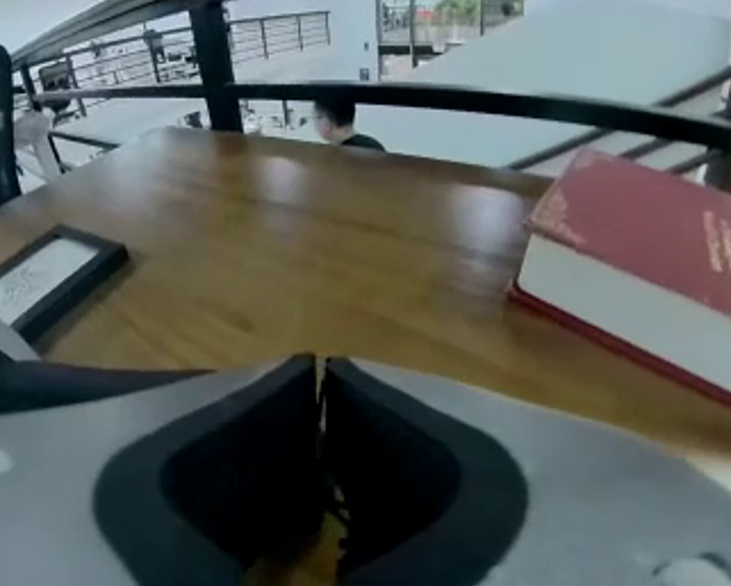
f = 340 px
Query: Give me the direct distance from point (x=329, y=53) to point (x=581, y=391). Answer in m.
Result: 6.136 m
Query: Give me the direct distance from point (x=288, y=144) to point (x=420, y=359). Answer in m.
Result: 0.350 m
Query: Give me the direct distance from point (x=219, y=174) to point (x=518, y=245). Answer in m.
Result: 0.325 m
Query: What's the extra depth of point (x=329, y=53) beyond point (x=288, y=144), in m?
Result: 4.369 m
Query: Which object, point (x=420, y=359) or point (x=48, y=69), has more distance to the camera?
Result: point (x=48, y=69)
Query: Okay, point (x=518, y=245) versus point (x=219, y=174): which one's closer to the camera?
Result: point (x=518, y=245)
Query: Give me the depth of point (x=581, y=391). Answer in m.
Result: 0.177 m
